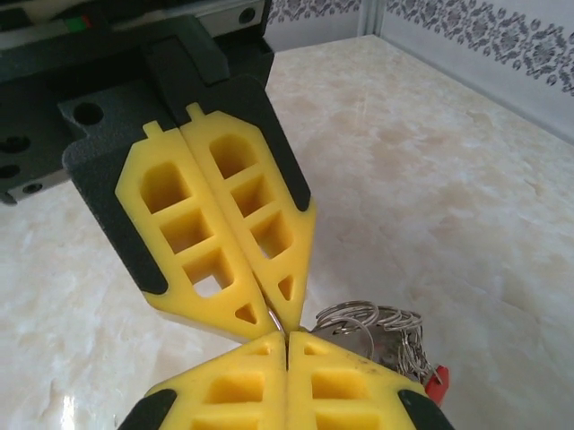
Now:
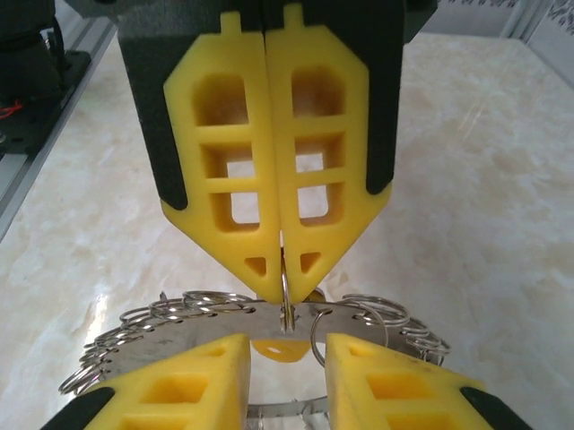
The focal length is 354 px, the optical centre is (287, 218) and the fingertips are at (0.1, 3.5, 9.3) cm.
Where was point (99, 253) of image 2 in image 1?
[46, 332]
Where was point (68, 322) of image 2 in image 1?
[34, 406]
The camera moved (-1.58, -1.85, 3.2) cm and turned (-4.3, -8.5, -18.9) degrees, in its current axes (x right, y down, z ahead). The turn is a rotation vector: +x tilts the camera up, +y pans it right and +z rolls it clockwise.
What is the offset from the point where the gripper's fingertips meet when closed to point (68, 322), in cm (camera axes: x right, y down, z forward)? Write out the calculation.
Same point in image 1: (34, 406)
Lens distortion: small
Without the rotation = (34, 406) rotated by (4.3, 8.5, 18.9) degrees = (75, 286)
Disparity in y = 286 - 322 = -36 px
Pixels from centre = 286 - 218 = 68 px
Depth = (focal length * move down - pixels from centre * move ahead) / disparity = (354 * (-1.85) - 68 * 3.2) / (-36) = (-654.9 - 217.6) / (-36) = -872.5 / (-36) = 24.2 cm
Right of the camera: about -15.1 cm
Down from the camera: about 7.2 cm
From the fingertips = (right, down, depth) - fingertips = (-15.1, 7.2, 24.2) - (0.1, 3.5, 9.3) = (-15.2, 3.7, 14.9) cm
Would closing now pinch that exact spot? no
